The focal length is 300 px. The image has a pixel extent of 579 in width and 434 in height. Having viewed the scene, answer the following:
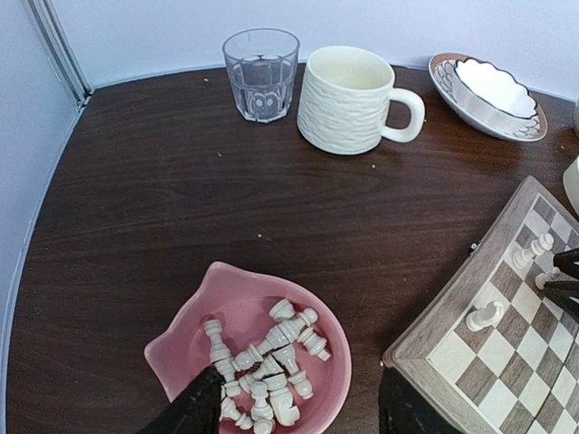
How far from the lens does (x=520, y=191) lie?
0.283 m

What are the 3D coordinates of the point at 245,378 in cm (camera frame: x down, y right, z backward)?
(10.6, -3.6, -19.1)

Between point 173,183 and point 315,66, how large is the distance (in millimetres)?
193

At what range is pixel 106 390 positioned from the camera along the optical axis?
0.642 feet

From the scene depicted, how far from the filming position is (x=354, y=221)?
28.3cm

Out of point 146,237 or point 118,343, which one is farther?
point 146,237

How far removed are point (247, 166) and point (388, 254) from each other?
0.550 ft

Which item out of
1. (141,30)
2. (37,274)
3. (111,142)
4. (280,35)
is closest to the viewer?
(37,274)

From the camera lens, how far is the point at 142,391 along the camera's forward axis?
0.654 feet

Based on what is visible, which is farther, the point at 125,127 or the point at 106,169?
the point at 125,127

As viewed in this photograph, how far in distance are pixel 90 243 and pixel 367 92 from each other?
30.8cm

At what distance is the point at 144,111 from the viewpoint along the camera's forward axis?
36.0cm

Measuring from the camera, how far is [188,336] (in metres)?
0.205

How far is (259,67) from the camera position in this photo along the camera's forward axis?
27.9 centimetres

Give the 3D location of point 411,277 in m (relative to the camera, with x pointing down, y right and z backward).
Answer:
(0.046, 0.101, -0.257)

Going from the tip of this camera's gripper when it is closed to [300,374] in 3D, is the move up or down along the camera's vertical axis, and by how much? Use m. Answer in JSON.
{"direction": "down", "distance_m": 0.050}

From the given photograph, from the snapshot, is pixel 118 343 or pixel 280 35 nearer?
pixel 118 343

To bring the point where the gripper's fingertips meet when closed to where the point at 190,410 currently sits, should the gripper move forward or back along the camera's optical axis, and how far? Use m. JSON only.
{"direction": "back", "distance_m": 0.028}

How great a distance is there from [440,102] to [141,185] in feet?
1.349

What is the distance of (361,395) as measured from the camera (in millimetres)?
208

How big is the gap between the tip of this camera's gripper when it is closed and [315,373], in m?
0.123

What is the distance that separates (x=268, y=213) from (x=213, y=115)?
164mm

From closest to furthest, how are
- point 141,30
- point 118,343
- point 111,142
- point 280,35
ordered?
1. point 118,343
2. point 280,35
3. point 111,142
4. point 141,30

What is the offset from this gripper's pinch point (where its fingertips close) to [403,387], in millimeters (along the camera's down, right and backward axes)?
(-7, 29, 18)

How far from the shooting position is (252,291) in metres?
0.223

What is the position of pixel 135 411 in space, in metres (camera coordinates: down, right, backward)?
(0.150, -0.131, -0.190)

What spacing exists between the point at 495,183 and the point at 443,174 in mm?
76
